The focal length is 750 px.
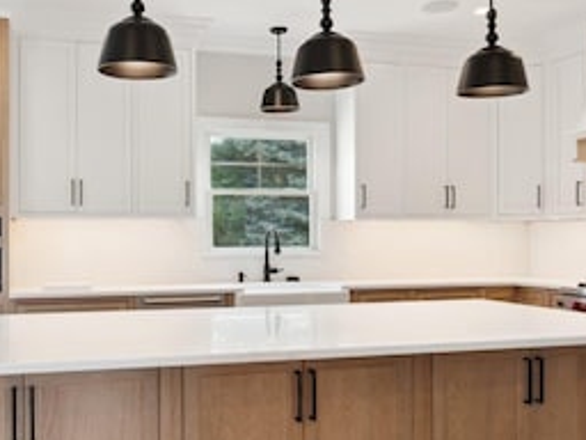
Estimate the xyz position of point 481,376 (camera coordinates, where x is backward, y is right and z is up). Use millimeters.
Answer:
(-2834, 681, -579)

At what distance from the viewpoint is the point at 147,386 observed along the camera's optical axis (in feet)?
7.81

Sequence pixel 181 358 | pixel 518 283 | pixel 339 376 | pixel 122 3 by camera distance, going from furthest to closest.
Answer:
1. pixel 518 283
2. pixel 122 3
3. pixel 339 376
4. pixel 181 358

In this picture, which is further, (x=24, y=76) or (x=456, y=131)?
(x=456, y=131)

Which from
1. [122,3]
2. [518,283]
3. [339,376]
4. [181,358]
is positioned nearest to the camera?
[181,358]

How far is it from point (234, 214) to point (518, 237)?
96.9 inches

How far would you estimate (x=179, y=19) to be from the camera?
195 inches

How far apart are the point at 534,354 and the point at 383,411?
25.6 inches

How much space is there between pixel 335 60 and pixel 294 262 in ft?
10.4

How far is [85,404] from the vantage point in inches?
90.9

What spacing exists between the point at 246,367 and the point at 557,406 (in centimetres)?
126

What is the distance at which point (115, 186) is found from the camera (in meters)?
4.87

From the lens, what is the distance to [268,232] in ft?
18.8

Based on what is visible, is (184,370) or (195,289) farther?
(195,289)

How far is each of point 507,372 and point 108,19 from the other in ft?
11.0

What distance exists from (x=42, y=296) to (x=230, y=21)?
2.22 meters

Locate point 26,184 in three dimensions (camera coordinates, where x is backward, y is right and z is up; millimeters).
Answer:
(-4651, -1713, 227)

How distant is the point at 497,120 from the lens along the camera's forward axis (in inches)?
233

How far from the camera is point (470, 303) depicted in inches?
149

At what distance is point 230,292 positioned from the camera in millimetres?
4928

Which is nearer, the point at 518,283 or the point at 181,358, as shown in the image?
the point at 181,358

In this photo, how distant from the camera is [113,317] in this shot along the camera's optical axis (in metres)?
3.08

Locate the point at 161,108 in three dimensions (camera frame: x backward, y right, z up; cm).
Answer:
(-500, -90, 74)
